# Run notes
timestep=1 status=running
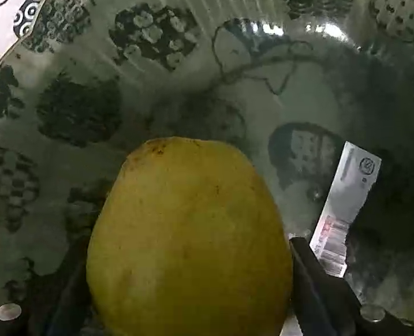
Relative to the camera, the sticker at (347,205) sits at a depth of 146 millimeters.
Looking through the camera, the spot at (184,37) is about 158 millimeters away.
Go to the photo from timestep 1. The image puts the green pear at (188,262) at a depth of 84 millimeters.
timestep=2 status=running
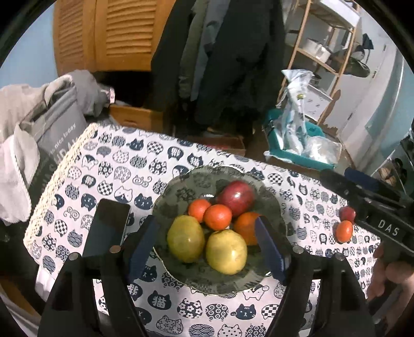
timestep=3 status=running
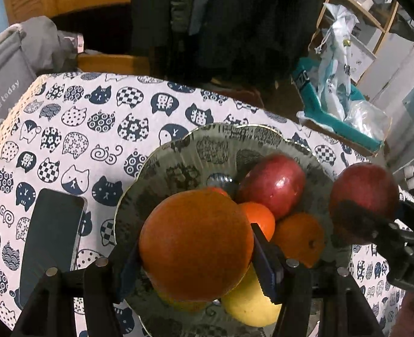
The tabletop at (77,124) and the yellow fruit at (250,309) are 290 millimeters apart.
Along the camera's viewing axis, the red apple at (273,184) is 157 millimeters out.
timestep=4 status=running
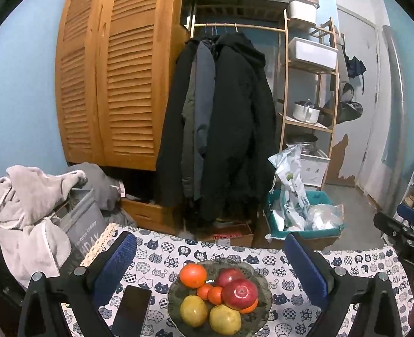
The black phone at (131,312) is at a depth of 297 millimeters.
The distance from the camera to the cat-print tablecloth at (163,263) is 449 millimeters.
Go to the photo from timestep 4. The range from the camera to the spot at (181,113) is 635 millimeters.
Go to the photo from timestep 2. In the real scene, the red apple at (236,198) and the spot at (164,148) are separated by 208 millimeters, point to point.
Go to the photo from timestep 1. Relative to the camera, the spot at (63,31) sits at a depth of 136 millimeters.
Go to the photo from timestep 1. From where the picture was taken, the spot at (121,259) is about 85 millimeters away.
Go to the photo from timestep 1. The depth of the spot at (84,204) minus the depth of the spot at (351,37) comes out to -29 millimeters.
